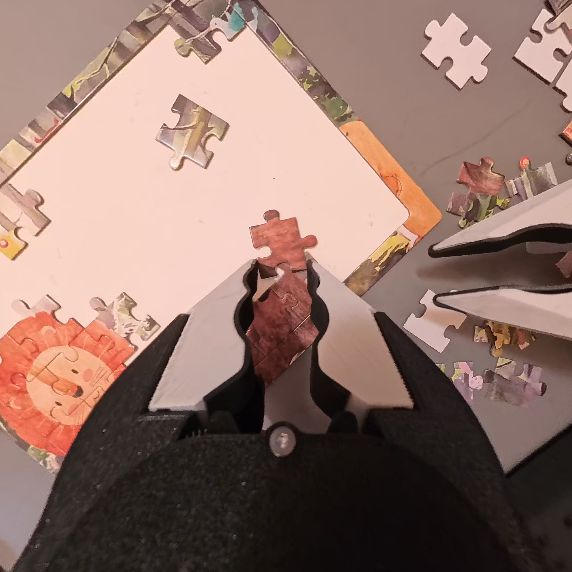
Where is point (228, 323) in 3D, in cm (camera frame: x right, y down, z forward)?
(-2.1, 1.4, 8.8)

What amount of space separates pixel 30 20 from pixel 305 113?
16.8 centimetres

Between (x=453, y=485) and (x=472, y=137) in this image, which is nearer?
(x=453, y=485)

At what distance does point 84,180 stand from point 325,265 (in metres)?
0.16

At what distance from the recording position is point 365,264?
0.16m

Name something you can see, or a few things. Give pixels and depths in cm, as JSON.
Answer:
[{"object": "jigsaw tray", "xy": [390, 173], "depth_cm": 15.7}]

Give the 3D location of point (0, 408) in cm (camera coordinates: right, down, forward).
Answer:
(-18.2, 7.8, 15.3)

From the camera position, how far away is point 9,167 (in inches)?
5.66

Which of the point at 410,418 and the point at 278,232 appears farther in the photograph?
the point at 278,232

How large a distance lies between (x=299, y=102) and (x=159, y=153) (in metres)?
0.09

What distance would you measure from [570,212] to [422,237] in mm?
70

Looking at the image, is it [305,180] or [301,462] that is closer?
[301,462]

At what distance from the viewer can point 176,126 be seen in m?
0.15

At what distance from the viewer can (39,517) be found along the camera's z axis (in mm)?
160

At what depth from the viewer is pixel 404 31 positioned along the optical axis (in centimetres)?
15.2

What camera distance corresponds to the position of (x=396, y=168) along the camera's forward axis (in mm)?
157

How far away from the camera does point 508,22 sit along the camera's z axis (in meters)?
0.15

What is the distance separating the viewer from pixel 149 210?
5.91 inches
